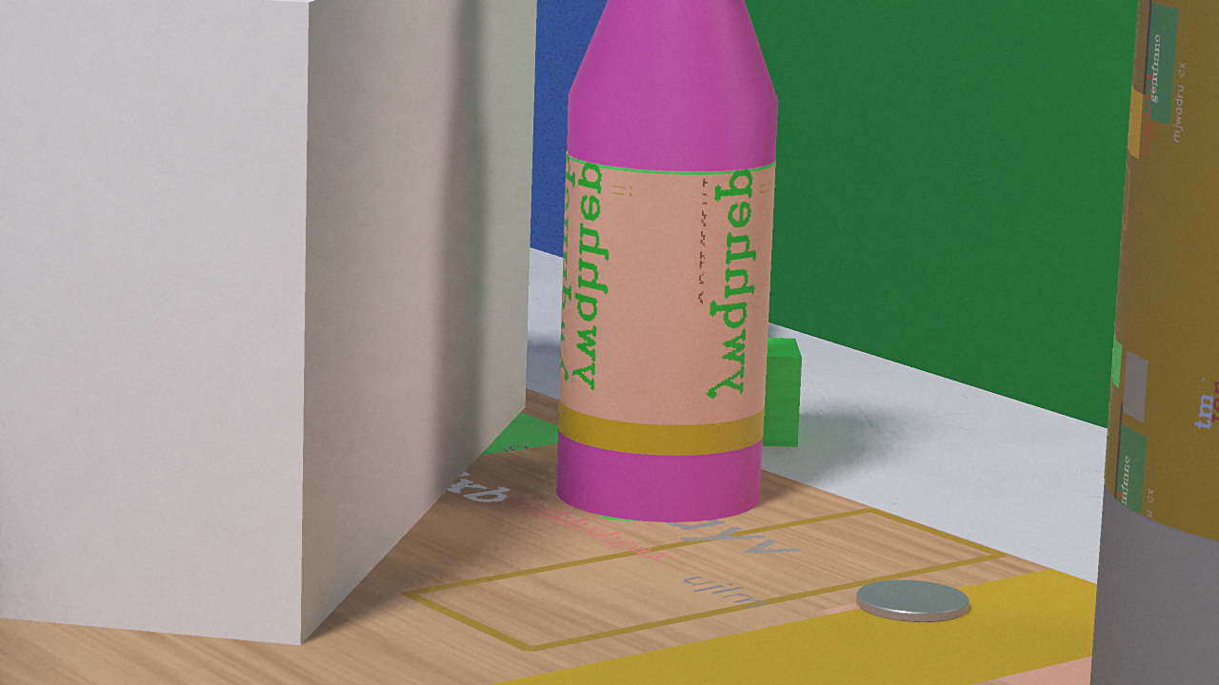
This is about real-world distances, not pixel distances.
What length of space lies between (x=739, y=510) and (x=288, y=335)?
5.79 inches

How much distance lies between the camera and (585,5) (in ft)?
12.103

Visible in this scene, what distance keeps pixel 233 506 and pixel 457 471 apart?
129mm

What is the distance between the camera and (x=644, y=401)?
0.649m

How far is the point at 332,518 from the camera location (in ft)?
1.899

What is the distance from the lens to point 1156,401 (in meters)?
0.514

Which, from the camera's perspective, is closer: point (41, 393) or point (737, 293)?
point (41, 393)

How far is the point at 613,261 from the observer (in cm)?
64.5

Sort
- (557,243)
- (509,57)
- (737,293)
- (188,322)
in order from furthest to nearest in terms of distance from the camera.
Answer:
1. (557,243)
2. (509,57)
3. (737,293)
4. (188,322)

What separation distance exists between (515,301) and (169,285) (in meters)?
0.190

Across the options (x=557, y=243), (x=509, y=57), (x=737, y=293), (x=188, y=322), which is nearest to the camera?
(x=188, y=322)

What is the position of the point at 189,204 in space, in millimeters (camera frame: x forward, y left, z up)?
(549, 77, 25)

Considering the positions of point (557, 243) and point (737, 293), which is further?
point (557, 243)

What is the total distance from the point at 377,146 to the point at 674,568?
0.352 feet

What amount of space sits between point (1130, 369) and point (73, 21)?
0.653 ft

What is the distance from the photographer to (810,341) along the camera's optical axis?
847 mm

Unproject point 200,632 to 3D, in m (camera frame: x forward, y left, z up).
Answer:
(0.566, 0.077, -0.054)

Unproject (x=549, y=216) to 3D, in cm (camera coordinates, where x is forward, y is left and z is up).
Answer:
(372.3, 7.5, 15.6)

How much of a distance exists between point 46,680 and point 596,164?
0.175m

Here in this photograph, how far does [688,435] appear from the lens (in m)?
0.651

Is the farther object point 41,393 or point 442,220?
point 442,220

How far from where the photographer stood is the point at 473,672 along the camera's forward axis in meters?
0.551

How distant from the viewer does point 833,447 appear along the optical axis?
28.64 inches
